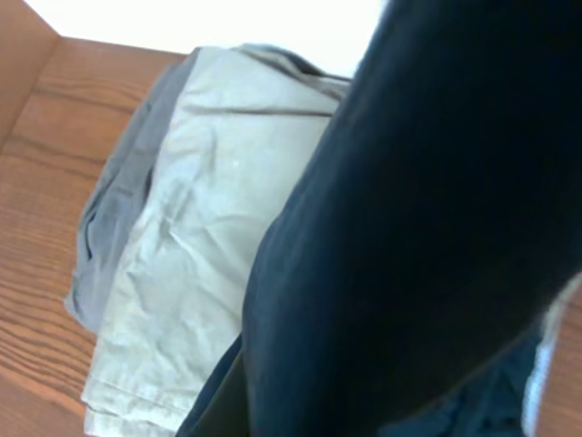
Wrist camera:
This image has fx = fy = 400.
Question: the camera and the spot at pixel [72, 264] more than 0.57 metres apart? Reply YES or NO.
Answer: NO

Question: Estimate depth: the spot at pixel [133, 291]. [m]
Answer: Approx. 0.281 metres

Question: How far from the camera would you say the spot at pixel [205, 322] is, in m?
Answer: Approx. 0.277 metres

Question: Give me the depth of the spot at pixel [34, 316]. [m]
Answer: Approx. 0.360 metres

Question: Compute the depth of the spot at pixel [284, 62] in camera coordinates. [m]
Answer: Approx. 0.308 metres

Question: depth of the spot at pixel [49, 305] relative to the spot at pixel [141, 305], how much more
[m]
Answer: Approx. 0.081 metres

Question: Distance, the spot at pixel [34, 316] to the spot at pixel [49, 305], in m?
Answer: Approx. 0.017 metres

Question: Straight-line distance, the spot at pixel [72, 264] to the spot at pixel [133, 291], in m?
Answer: Approx. 0.130 metres

